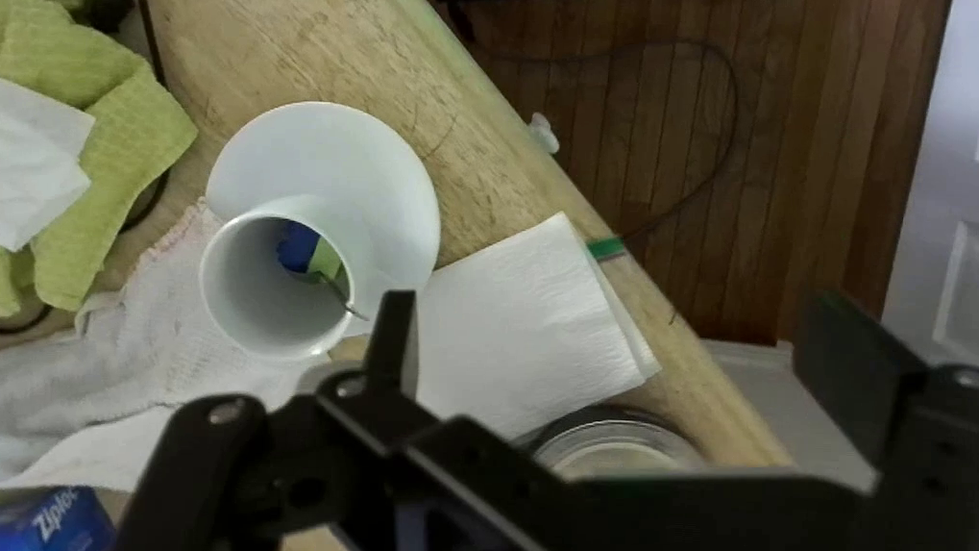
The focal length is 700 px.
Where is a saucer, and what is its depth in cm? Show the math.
Pixel: (325, 141)
Endpoints: (229, 140), (439, 225)
Size in the image = √((439 - 229)² + (225 - 140)²) = 227 px
True size ≈ 16.0 cm
Depth = focal length × true size / size in the image = 700 × 16.0 / 227 = 49.3 cm
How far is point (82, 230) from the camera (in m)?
0.504
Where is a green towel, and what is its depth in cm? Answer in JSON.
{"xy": [38, 74], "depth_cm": 45.8}
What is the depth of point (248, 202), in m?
0.508
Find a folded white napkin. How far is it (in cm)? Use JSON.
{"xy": [518, 326], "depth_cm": 52.3}
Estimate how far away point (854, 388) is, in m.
0.136
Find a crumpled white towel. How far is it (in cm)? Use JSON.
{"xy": [134, 372], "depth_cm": 52.5}
